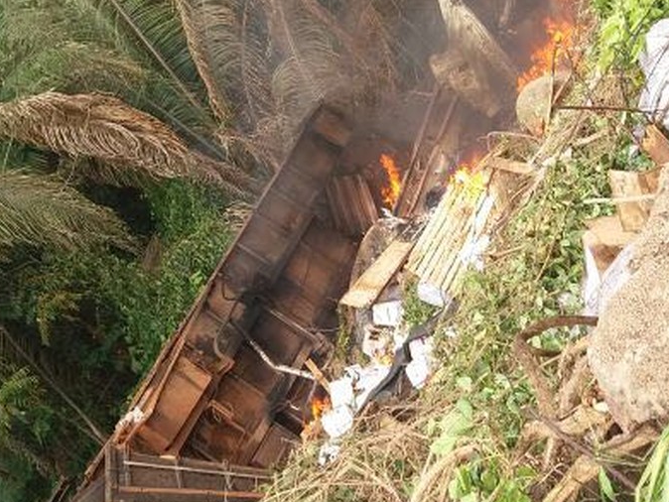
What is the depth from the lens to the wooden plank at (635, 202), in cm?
398.8
